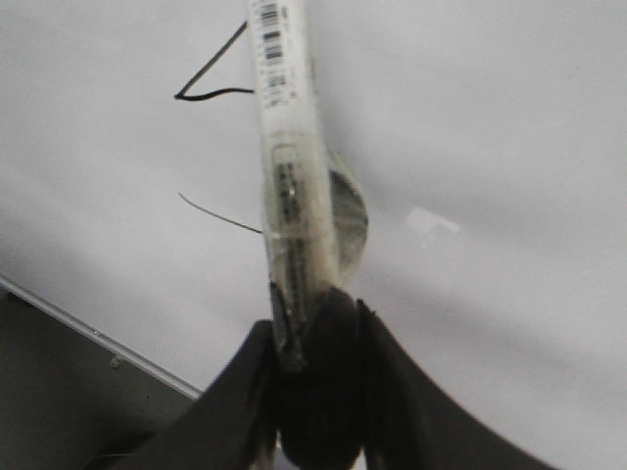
closer one (pixel [84, 26], pixel [404, 370]) ... pixel [404, 370]
deeper of pixel [433, 193] and pixel [21, 138] ... pixel [21, 138]
viewer distance to pixel [210, 70] ... 20 cm
pixel [14, 145] depth beyond pixel [348, 311] ... 20 cm
